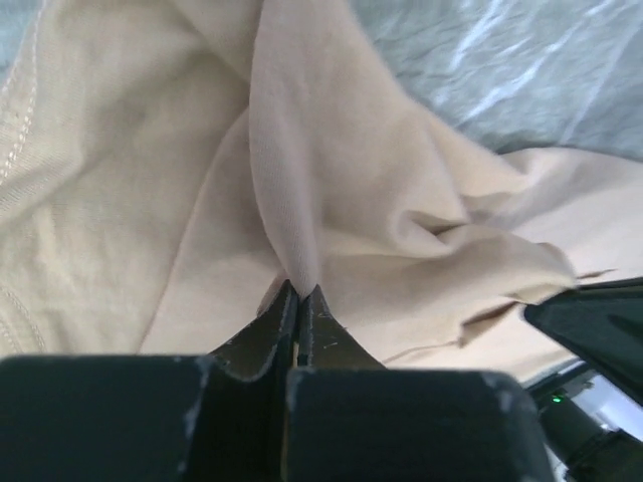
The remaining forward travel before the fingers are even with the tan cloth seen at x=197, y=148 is 3 centimeters.
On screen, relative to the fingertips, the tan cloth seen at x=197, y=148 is higher.
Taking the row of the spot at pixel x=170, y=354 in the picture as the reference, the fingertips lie above it.
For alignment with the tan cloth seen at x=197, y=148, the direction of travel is left.
